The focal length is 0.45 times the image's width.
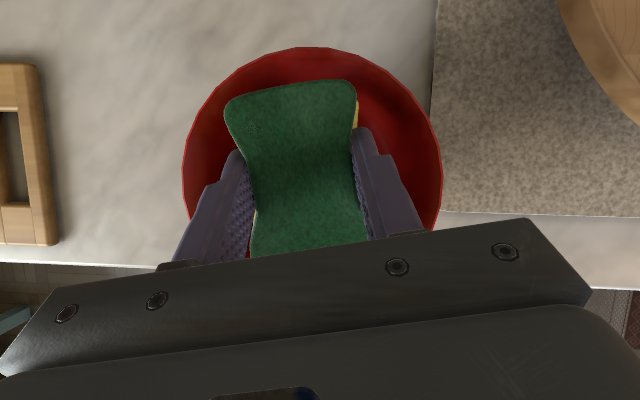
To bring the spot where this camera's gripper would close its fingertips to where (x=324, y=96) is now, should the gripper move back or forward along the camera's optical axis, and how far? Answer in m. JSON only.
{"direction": "back", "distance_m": 0.022}

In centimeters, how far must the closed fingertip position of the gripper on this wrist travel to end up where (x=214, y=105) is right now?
5.6

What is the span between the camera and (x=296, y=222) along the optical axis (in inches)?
5.49

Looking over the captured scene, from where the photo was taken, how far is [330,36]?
24.2 cm

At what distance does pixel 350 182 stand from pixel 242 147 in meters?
0.050

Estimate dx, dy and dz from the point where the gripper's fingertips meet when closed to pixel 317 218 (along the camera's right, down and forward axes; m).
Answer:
(0.008, 0.031, -0.012)

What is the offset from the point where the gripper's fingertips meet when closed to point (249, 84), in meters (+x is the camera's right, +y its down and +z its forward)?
(-0.030, -0.041, 0.015)

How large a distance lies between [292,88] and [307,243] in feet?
0.228

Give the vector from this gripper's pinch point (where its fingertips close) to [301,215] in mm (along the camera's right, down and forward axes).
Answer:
(0, 29, -12)

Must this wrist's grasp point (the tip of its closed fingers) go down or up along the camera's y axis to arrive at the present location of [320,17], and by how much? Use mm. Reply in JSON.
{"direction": "up", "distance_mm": 123}

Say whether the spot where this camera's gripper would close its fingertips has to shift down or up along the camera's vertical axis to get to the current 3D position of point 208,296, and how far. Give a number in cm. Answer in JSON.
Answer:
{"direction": "down", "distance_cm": 4.2}

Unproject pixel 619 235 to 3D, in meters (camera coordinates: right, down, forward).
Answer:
(0.250, 0.030, 0.252)

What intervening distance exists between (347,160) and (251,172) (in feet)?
0.140

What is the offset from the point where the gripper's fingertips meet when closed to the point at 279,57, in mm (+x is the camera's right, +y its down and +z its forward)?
(-11, -49, 1)

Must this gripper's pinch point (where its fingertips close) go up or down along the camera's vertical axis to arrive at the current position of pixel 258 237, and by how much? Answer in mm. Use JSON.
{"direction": "down", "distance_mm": 39}

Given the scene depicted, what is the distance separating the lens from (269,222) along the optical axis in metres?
0.139

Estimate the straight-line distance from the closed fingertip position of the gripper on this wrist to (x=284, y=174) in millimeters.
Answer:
20

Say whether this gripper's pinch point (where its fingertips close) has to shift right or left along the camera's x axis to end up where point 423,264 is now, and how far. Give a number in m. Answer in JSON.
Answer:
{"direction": "right", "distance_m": 0.029}

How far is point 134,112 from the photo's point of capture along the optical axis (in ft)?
0.857

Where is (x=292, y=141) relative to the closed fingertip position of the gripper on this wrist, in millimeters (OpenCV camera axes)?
(-3, -4, -17)
